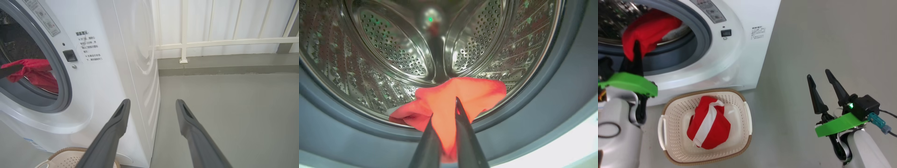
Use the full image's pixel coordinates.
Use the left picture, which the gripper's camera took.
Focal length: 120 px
The camera depth at the washing machine at (104, 93) is 24.5 centimeters.
Out of the blue label at (32, 142) and the grey sticker at (45, 18), the one further from the camera is the blue label.
The printed Chinese notice at (90, 46) lies at roughly 18.8 centimeters from the camera.
Looking through the camera, the point at (90, 57) is about 19.9 centimeters away.
In camera coordinates, the point at (205, 82) has a depth of 95.2 centimeters.
